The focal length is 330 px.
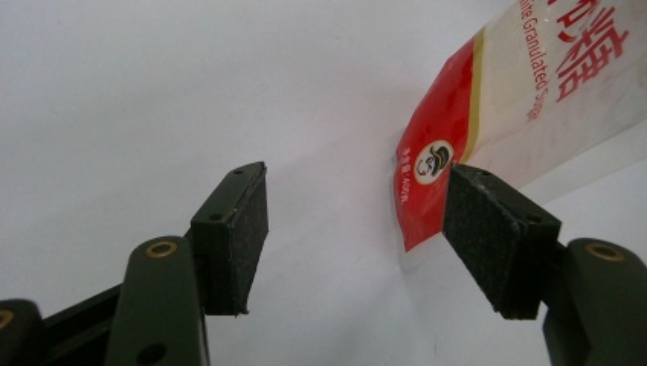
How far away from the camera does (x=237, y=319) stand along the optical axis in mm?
141

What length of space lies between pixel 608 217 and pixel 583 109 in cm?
18.4

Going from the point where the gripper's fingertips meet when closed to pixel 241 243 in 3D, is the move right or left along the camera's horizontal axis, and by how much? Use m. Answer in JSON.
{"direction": "left", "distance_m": 0.030}

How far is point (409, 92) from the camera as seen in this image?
224 mm

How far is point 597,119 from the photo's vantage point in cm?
8.8

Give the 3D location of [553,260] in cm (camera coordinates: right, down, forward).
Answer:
(5.0, 1.7, 7.2)

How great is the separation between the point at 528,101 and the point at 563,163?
0.118 ft

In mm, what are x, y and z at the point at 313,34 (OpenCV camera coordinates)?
(-7, -100, 222)

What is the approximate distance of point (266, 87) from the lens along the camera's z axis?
0.19m

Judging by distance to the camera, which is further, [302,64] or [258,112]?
[302,64]

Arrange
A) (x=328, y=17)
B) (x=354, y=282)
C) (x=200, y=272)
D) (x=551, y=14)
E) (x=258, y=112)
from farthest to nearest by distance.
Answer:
(x=328, y=17), (x=258, y=112), (x=354, y=282), (x=551, y=14), (x=200, y=272)

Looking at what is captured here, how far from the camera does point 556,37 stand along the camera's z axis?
0.384 feet

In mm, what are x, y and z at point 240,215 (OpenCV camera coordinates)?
(-20, 8, 79)

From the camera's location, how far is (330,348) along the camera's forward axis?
145mm

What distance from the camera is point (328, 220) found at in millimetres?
170

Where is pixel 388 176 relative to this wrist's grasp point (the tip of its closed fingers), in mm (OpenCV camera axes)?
(27, -6, 79)

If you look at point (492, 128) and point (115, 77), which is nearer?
point (492, 128)

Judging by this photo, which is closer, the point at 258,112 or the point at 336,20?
the point at 258,112

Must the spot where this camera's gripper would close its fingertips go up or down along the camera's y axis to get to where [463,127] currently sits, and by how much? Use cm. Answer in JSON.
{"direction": "up", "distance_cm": 2.7}

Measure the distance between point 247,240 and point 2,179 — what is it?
129mm

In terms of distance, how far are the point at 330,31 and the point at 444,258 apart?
0.541ft

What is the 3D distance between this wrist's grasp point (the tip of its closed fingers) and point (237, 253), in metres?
0.05

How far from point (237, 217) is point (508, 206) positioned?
6.3 cm

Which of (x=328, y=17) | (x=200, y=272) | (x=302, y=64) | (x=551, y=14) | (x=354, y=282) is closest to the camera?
(x=200, y=272)

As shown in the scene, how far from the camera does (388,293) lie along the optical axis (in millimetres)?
163

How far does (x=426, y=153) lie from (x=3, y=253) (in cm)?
18.3

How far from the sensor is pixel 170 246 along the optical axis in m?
0.07
